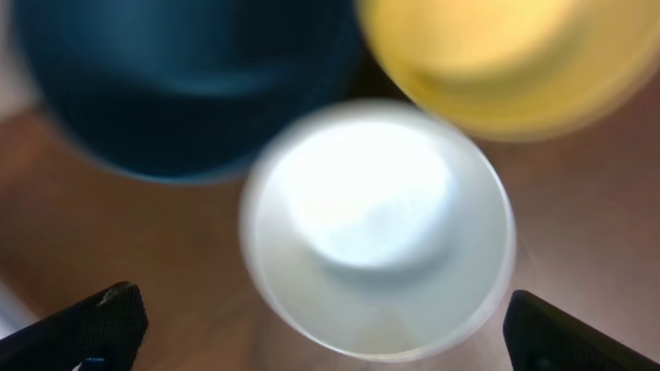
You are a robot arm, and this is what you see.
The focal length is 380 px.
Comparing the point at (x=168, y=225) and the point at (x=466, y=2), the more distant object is the point at (x=168, y=225).
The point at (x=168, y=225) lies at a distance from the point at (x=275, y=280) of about eighty-four millimetres.
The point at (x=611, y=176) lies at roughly two hundred millimetres from the camera.
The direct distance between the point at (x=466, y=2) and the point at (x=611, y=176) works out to one hundred eighteen millimetres.
